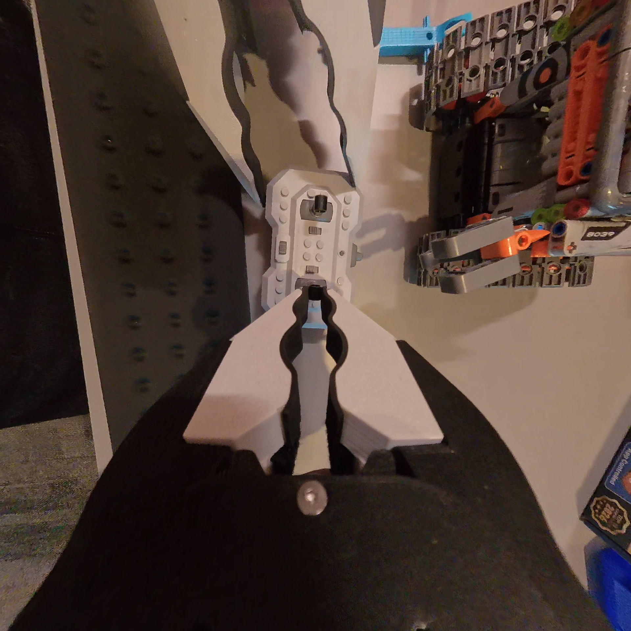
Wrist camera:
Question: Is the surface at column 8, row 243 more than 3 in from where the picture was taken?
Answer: yes

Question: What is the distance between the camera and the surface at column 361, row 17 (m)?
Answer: roughly 0.106 m

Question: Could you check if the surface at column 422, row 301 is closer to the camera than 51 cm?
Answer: yes

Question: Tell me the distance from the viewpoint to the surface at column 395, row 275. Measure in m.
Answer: roughly 0.217 m

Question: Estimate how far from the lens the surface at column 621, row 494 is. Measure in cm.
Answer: roughly 25.7 cm

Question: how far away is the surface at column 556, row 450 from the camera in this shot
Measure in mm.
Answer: roughly 264 mm

